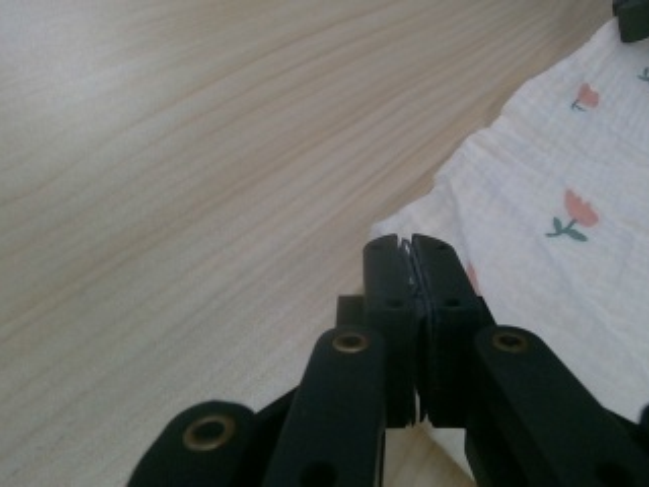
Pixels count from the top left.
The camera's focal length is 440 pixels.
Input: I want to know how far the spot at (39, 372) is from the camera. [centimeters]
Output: 12.1cm
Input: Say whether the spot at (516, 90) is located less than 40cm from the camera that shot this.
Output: Yes
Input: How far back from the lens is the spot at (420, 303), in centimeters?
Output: 8.4cm
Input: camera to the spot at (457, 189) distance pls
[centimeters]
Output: 17.3cm
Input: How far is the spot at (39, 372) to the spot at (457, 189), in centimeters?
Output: 14.8cm
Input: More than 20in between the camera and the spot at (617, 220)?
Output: No
